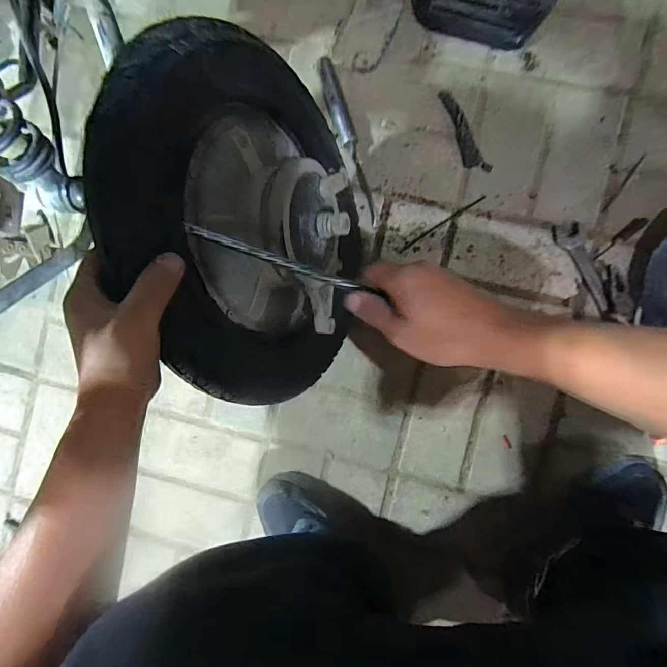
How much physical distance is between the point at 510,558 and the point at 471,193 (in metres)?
0.519

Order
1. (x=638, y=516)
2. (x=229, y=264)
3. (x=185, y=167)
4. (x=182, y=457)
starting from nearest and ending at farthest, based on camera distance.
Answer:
(x=185, y=167) → (x=229, y=264) → (x=638, y=516) → (x=182, y=457)

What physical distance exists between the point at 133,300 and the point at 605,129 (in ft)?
2.090

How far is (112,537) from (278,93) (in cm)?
43.3

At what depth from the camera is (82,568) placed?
243 mm

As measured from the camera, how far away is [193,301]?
0.317 meters

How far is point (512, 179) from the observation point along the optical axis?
55.8cm

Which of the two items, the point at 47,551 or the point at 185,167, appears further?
the point at 185,167

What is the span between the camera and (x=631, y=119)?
21.33 inches

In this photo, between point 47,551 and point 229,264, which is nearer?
point 47,551

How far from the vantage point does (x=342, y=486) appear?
0.587 metres

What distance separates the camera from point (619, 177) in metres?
0.543

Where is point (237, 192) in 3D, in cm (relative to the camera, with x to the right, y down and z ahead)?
(-9.0, -13.2, 37.0)

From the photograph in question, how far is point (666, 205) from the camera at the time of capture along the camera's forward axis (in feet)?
1.742

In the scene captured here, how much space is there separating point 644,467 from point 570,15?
618 millimetres

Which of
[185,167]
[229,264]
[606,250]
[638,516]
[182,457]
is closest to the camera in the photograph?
[185,167]

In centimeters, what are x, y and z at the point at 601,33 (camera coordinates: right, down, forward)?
(37.2, -41.7, 54.8)

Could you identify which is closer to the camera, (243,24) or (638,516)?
(638,516)

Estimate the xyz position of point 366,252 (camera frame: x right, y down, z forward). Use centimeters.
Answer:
(4.8, -11.8, 57.8)

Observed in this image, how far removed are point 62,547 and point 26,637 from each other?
0.143 feet

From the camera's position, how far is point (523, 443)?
56.2 centimetres

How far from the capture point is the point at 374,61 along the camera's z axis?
573 mm

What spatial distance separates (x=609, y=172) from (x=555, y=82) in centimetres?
14.8
